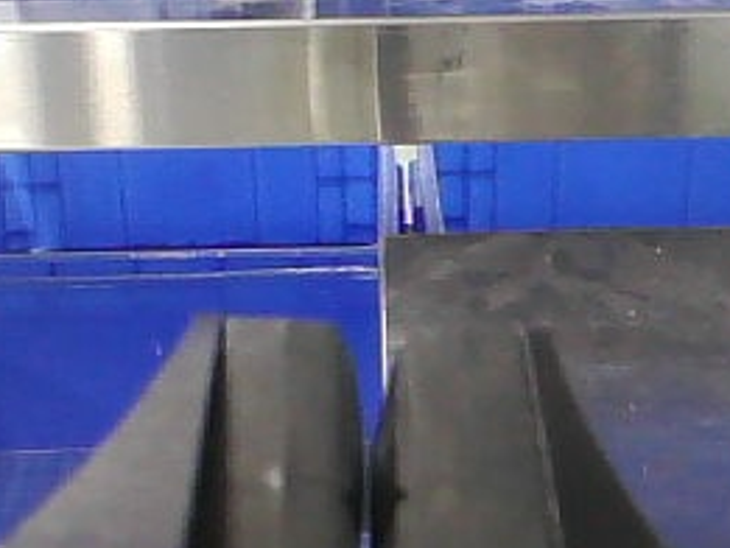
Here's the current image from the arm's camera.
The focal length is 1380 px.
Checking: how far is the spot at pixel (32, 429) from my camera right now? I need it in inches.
Approximately 45.1 in.
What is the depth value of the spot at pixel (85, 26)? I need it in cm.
Approximately 58.5 cm.
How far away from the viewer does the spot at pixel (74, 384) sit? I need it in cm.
Approximately 112.9 cm.
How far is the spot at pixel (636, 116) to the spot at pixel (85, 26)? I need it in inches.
Approximately 9.5 in.
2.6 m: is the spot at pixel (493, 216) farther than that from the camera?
Nope.
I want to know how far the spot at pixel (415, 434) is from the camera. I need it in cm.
Approximately 10.2 cm.
